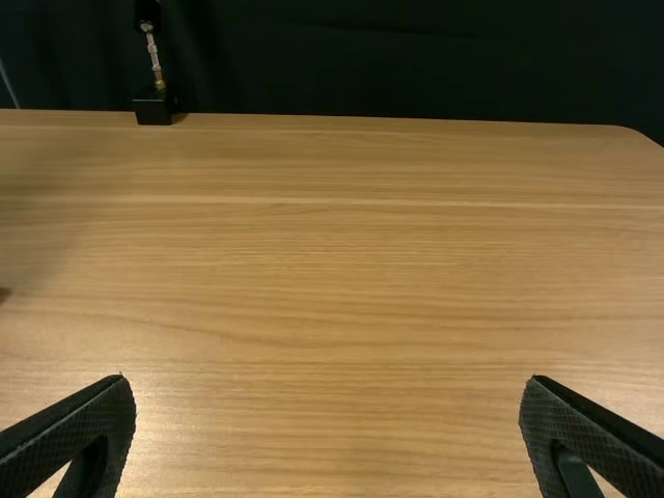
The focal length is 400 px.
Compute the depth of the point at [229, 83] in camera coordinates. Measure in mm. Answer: Approximately 658 mm.
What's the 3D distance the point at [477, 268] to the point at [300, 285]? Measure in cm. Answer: I'd say 15.0 cm.
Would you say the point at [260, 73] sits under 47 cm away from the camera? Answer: no
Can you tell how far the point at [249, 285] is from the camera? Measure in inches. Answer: 12.4 in.
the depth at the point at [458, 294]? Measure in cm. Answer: 31.5 cm from the camera.
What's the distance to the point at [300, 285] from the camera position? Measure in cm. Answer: Depth: 31.7 cm.
